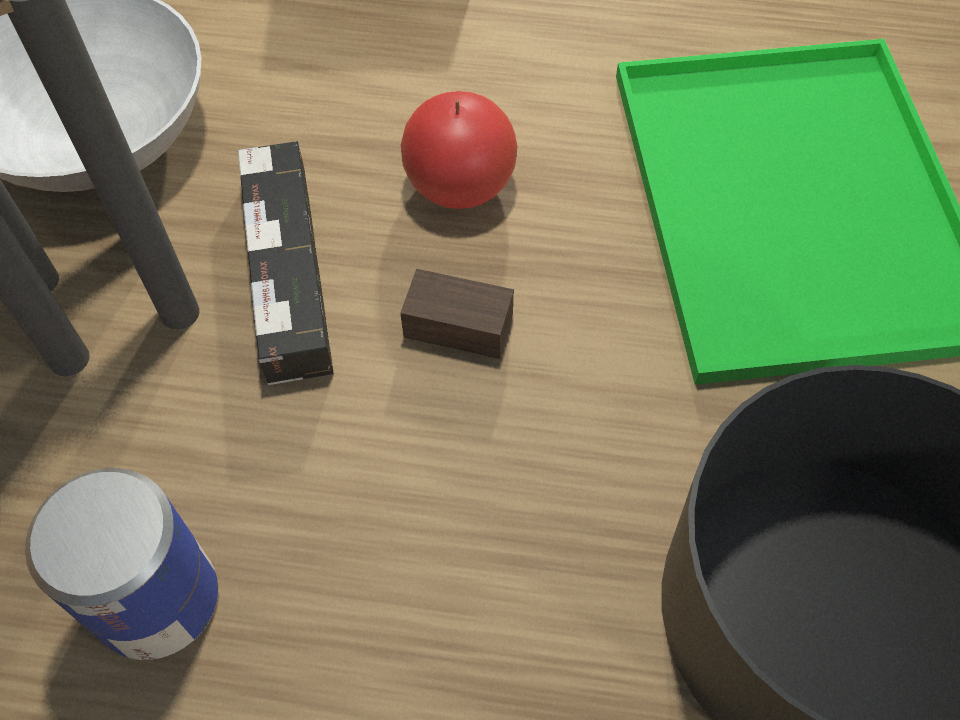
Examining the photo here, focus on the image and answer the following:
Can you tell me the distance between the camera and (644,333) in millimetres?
708

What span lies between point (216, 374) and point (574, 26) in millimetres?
420

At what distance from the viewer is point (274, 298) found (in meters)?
0.68

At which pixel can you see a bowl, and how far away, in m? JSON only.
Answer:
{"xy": [132, 76], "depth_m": 0.821}

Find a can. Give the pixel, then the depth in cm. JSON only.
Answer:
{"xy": [122, 563], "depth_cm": 51.2}

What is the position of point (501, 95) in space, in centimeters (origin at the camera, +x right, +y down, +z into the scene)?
(1.7, -21.0, 82.2)

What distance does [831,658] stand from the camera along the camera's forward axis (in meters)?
0.59

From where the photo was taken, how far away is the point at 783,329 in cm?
70.5

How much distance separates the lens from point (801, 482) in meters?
0.65

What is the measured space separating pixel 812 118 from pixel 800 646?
416mm

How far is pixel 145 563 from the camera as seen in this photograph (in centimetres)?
51.2

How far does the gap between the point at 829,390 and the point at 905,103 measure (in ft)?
1.10

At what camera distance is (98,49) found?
820 millimetres

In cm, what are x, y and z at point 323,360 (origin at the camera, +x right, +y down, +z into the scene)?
(-10.2, 0.0, 67.5)

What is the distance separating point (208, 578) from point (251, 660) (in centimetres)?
5.4

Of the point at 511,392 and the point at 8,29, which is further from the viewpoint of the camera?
the point at 8,29

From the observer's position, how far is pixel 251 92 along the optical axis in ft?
2.71

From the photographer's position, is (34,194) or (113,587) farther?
(34,194)

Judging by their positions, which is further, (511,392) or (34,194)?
(34,194)
